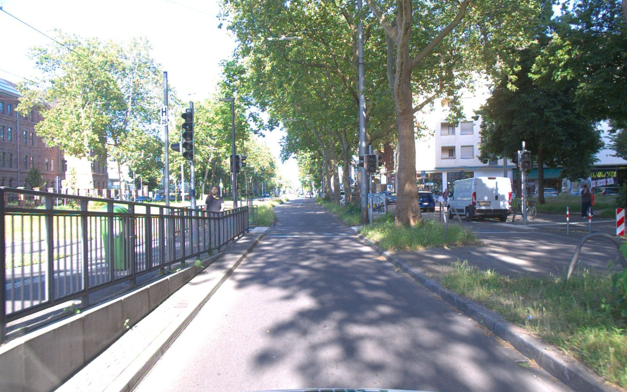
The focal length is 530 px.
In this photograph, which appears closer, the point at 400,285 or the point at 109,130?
the point at 400,285

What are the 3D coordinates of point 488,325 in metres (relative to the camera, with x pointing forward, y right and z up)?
(6.17, 1.99, -1.48)

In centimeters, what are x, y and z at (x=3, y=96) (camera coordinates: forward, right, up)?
(7819, -4669, 1367)

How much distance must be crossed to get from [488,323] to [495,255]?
6475mm

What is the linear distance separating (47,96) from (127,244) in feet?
197

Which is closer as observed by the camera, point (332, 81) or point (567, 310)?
point (567, 310)

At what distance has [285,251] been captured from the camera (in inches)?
585

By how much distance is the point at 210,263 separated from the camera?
10.8 meters

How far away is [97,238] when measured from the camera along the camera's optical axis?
508cm

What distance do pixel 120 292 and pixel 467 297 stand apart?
455cm

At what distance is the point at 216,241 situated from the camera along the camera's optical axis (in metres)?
12.5

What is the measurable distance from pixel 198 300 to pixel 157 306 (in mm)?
801

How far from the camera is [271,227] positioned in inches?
977

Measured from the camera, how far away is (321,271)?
36.0ft

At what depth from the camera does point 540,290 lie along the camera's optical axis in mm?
7627

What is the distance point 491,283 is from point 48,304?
610 cm

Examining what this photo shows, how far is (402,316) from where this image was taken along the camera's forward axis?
22.4 feet

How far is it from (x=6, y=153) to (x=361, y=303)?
86.9 metres

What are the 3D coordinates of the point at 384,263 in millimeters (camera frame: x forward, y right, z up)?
(12405, 1547, -1587)

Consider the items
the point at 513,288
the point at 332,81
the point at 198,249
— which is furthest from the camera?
the point at 332,81

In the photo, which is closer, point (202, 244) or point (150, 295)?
point (150, 295)

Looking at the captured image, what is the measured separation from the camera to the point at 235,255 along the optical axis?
12924mm

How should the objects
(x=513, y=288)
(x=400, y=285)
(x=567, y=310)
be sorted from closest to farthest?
1. (x=567, y=310)
2. (x=513, y=288)
3. (x=400, y=285)
